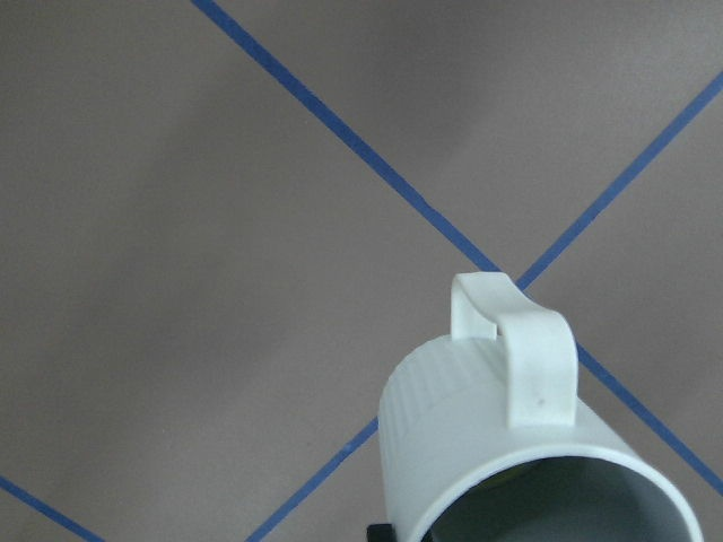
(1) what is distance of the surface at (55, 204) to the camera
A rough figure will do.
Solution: 36 centimeters.
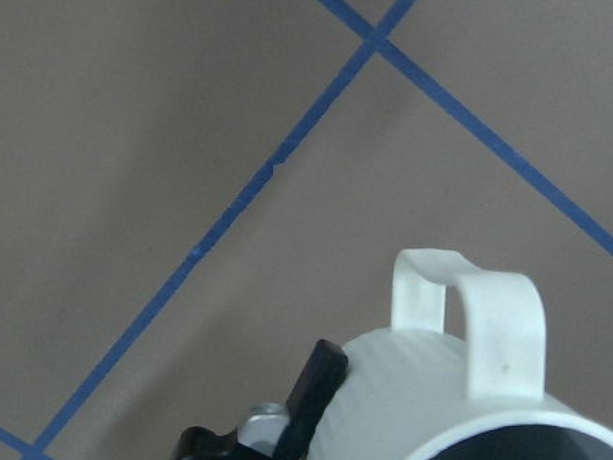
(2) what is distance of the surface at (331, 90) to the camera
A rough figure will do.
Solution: 41 centimeters.
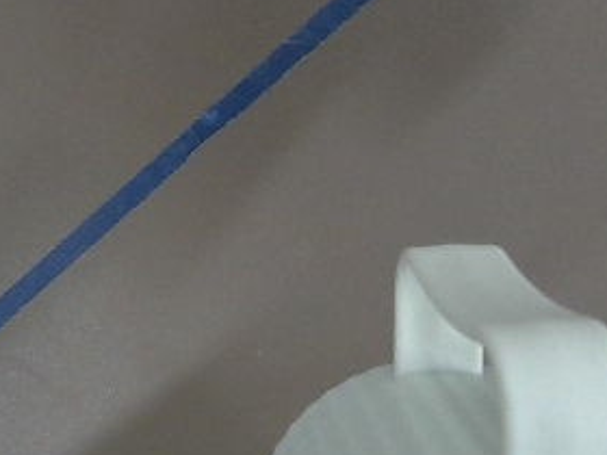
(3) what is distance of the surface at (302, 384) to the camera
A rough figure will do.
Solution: 44 centimeters.
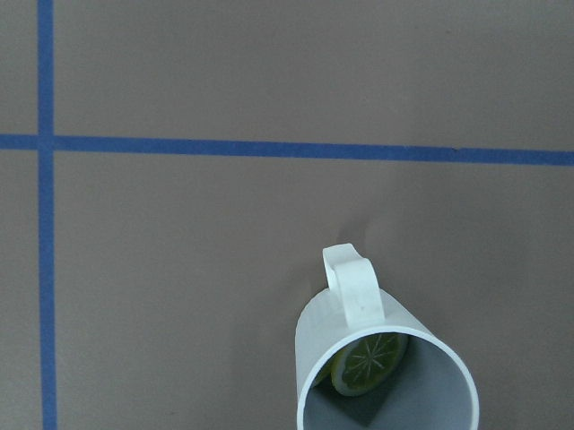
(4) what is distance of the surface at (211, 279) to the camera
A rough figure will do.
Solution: 28 centimeters.
